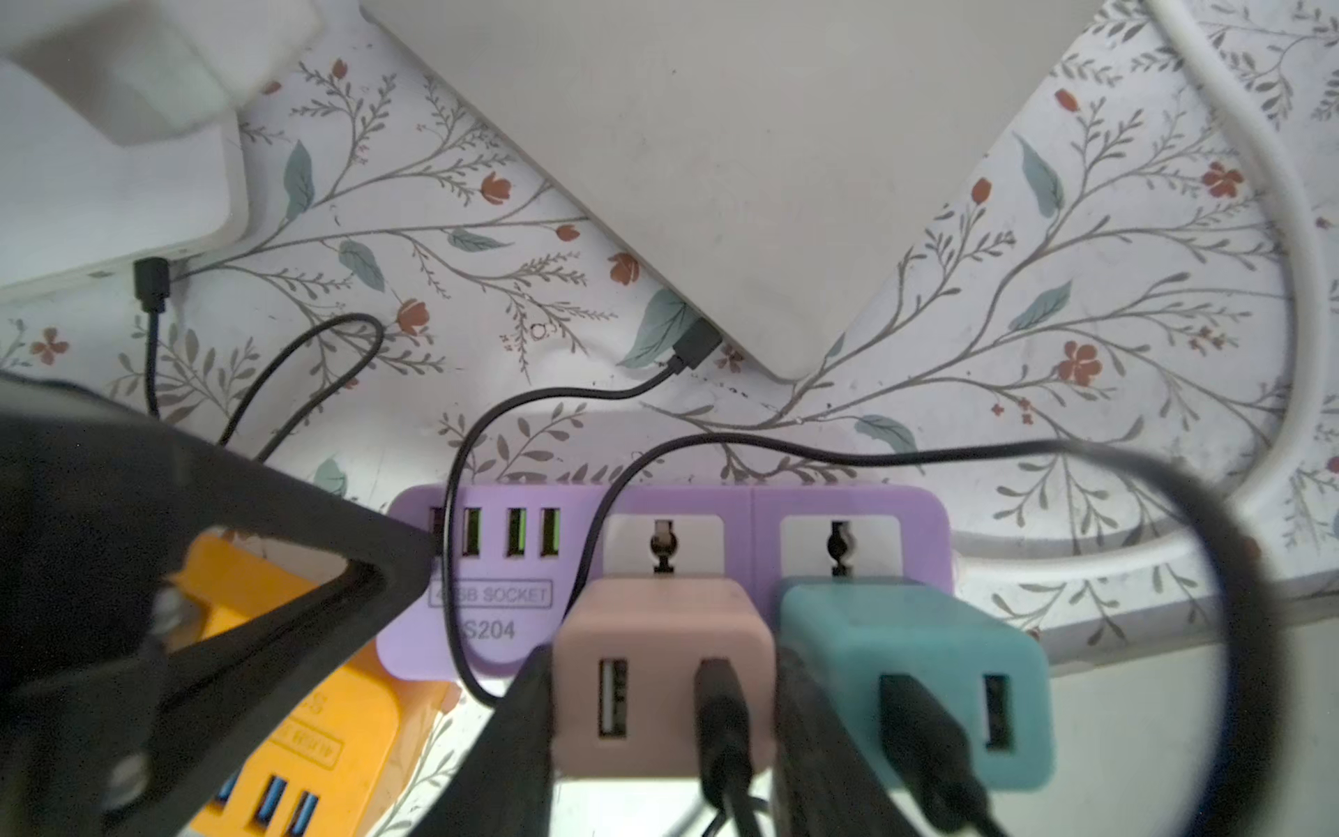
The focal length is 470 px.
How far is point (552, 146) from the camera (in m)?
0.16
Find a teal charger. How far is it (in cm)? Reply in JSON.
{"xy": [862, 629], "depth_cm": 9.6}
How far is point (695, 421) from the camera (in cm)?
16.6
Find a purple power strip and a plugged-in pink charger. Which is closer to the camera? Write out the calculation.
Purple power strip: pixel (513, 591), depth ≈ 13.0 cm
Plugged-in pink charger: pixel (639, 632), depth ≈ 8.7 cm
Depths: 8.7 < 13.0
Closer: plugged-in pink charger
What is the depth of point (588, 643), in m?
0.09
